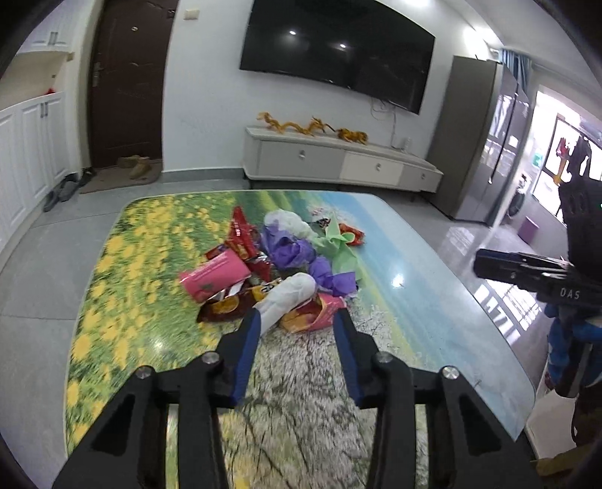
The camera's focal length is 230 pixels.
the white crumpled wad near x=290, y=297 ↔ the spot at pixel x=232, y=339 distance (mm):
124
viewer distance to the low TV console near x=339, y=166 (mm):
1522
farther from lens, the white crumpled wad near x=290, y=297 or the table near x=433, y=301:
table
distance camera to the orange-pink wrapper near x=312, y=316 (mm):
220
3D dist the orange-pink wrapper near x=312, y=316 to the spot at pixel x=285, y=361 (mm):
52
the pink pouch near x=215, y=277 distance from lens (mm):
232
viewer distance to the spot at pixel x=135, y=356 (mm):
166
